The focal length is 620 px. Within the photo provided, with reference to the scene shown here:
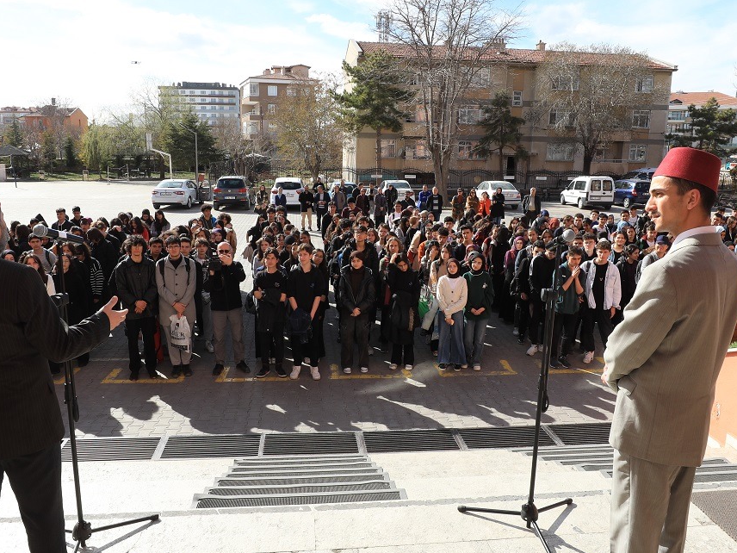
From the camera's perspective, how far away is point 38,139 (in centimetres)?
6548

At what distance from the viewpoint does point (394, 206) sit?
20.4 metres

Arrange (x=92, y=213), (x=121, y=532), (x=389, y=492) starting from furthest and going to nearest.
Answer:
(x=92, y=213) > (x=389, y=492) > (x=121, y=532)

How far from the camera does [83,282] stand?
9.34 m

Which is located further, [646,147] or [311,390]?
[646,147]

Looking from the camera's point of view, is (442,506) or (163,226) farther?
(163,226)

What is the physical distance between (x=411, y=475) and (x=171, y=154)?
51029 millimetres

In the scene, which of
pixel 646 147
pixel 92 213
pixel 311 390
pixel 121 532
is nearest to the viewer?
pixel 121 532

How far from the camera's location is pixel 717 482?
15.4ft

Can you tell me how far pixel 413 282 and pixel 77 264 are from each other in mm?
5017

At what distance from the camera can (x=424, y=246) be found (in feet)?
33.2

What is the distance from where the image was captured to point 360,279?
8.70m

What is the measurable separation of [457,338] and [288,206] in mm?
21104

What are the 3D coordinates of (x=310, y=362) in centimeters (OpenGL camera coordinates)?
(-83, -122, -891)

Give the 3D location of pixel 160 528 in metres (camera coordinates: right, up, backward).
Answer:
(-1.22, -1.47, -3.66)

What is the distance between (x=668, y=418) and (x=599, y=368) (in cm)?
718

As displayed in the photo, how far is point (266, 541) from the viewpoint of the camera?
3429mm

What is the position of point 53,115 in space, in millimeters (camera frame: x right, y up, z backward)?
(-36262, 18545, -70823)

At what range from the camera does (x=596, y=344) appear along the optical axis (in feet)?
34.0

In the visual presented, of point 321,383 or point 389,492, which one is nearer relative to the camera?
point 389,492

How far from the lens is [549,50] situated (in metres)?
44.7

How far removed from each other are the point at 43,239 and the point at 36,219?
12.0 ft

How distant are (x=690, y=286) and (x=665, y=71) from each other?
48.8m
